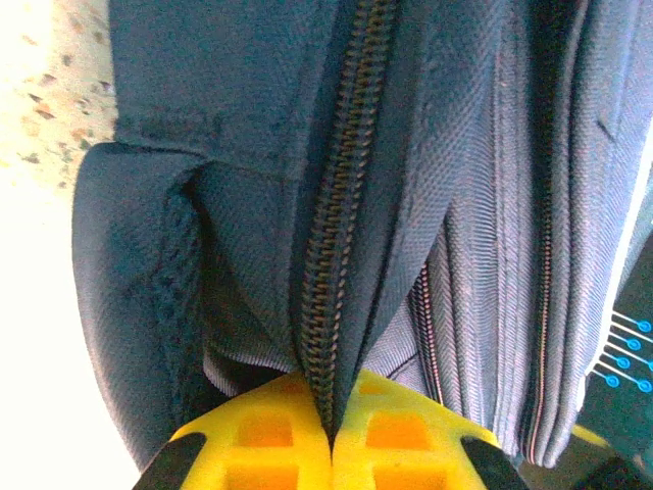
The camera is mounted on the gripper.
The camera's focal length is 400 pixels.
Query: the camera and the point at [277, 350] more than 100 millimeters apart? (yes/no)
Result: No.
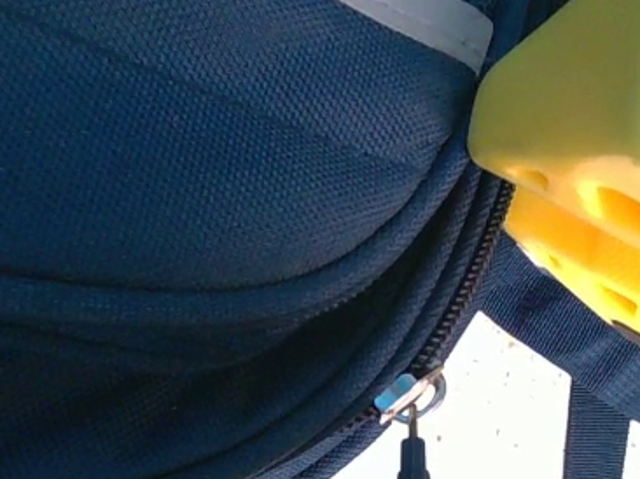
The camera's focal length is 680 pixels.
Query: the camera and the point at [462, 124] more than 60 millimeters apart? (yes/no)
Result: Yes.
